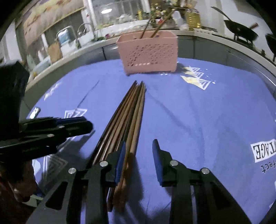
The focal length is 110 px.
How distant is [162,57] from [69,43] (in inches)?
50.56

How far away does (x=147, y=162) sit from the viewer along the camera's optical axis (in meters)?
0.132

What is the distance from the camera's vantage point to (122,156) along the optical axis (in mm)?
97

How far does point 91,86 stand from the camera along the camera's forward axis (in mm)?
295

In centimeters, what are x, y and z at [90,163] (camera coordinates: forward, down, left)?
(13.7, 6.8, 7.2)

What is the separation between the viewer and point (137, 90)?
22.9 cm

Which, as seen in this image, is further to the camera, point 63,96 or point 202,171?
point 63,96

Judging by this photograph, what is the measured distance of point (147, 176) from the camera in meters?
0.120

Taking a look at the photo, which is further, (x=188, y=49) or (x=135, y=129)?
(x=188, y=49)

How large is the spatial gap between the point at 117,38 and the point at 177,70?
575 millimetres

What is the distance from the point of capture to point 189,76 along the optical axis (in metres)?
0.251

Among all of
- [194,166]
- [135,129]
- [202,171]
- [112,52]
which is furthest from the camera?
[112,52]

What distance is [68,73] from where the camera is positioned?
523 mm

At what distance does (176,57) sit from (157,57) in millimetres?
54

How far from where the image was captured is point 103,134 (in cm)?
16.8

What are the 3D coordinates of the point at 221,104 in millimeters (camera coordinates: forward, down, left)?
(168, -28, -172)

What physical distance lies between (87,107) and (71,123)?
0.116m

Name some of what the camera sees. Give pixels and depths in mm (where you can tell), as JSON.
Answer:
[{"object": "pink basket", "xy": [148, 53], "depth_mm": 242}, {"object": "sink tap", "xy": [70, 28]}, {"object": "grey counter", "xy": [207, 39], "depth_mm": 496}, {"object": "oil bottle", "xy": [191, 19]}]
